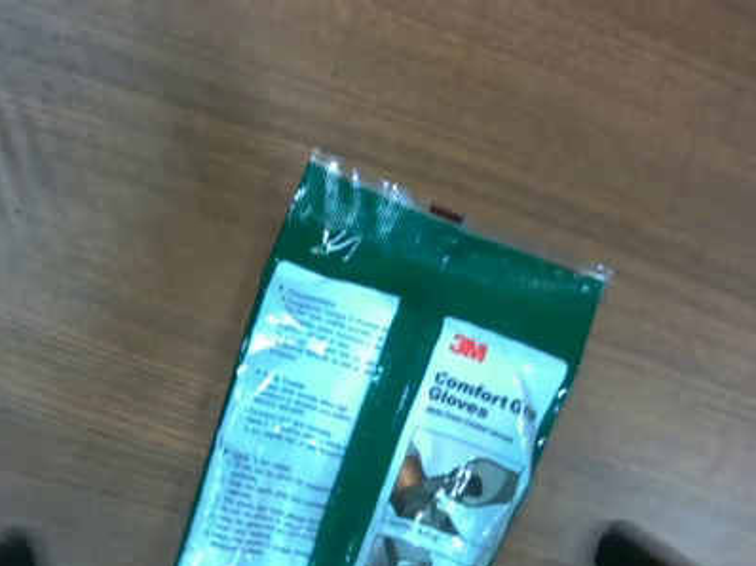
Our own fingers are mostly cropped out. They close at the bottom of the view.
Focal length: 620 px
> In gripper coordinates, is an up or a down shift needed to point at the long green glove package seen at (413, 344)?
down
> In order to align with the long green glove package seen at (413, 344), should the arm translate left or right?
right
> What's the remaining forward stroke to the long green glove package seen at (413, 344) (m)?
0.153
